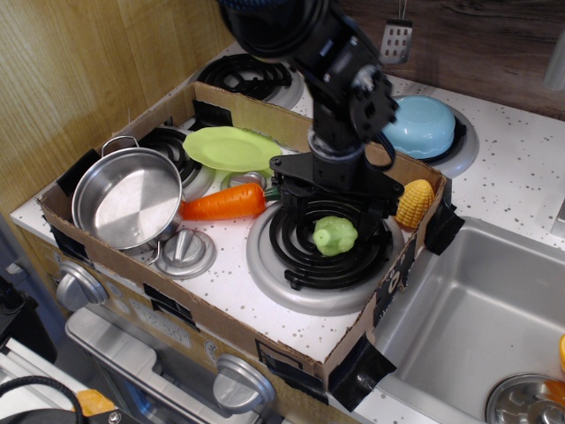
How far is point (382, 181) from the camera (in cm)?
39.3
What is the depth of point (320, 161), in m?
0.372
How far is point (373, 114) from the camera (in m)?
0.327
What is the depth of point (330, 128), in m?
0.339
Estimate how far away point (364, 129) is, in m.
0.331
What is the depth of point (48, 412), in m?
0.270
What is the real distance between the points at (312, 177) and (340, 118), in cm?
8.2
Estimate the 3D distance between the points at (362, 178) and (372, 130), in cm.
6.2
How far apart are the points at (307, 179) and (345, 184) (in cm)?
3.0
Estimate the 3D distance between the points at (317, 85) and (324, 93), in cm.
0.9
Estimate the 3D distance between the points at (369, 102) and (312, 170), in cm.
9.9
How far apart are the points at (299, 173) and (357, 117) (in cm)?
9.6
